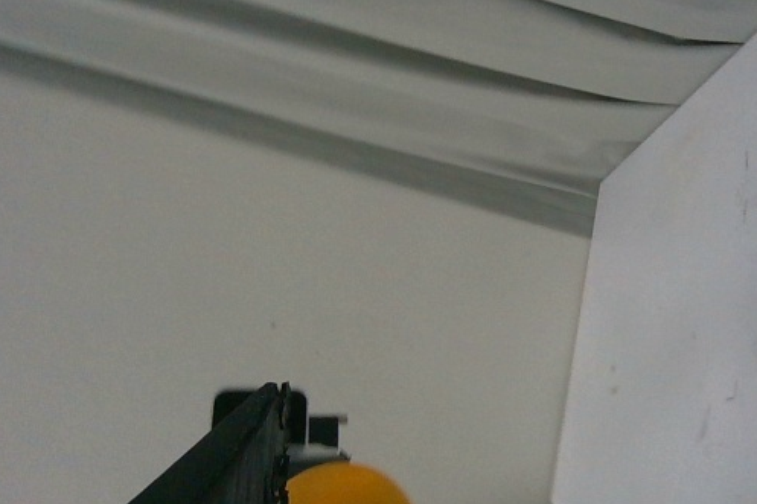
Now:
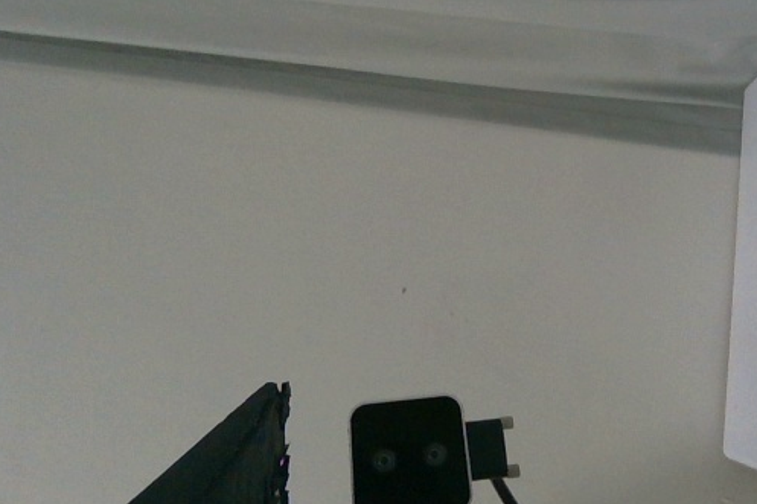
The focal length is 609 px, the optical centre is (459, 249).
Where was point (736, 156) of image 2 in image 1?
[587, 237]
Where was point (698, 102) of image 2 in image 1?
[562, 188]
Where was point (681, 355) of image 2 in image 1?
[524, 408]
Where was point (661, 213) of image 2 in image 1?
[521, 280]
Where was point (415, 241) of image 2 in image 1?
[293, 277]
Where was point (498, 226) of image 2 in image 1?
[374, 273]
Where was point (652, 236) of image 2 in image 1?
[511, 299]
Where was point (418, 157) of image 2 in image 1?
[307, 200]
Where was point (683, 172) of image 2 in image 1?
[543, 246]
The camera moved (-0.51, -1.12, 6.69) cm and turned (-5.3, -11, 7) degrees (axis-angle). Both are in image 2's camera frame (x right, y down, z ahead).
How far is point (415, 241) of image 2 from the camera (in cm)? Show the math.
Same point in image 1: (293, 277)
Lens distortion: small
With the camera's turn undone = (293, 277) rotated by (5.3, 11, -7) degrees = (415, 233)
Shift in y = 233 - 241 = -8 px, too small to triangulate
Estimated depth ≈ 77.7 cm
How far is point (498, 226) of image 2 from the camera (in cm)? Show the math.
Same point in image 1: (374, 273)
Lens distortion: small
With the camera's turn undone = (374, 273) rotated by (5.3, 11, -7) degrees = (491, 220)
Shift in x = 491 - 498 = -7 px, too small to triangulate
Estimated depth ≈ 77.7 cm
